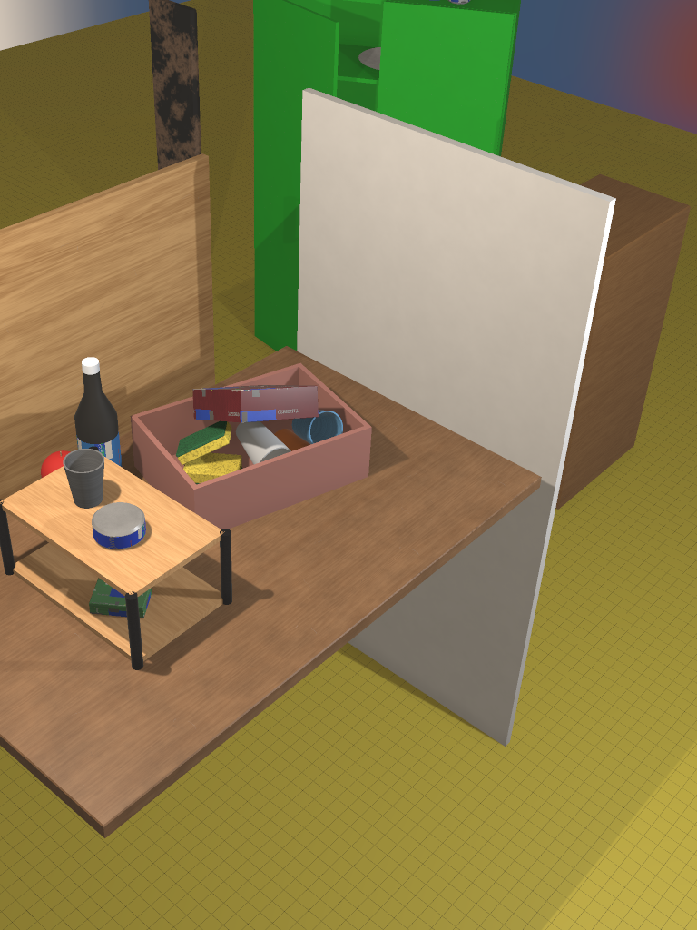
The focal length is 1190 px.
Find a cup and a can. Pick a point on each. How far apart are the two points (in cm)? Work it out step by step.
Cup: pixel (260, 441), depth ~ 224.4 cm
Can: pixel (118, 526), depth ~ 189.5 cm
Gap in the image plane ~ 24.5 cm
Depth gap = 224.4 - 189.5 = 34.9 cm
Straight-line distance = sqrt(gap in the image plane**2 + depth gap**2) = sqrt(24.5**2 + 34.9**2) = 42.6 cm
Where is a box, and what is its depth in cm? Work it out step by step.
Pixel: (255, 402)
Edges: (254, 385), (256, 420)
Apparent span = sqrt((256 - 254)**2 + (420 - 385)**2) = 35 px
True span ~ 6.4 cm
Depth = focal length * true span / apparent span = 1190 * 6.4 / 35 = 217.6 cm
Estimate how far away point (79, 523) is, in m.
1.950
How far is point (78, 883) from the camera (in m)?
2.563
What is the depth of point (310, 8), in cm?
395.1
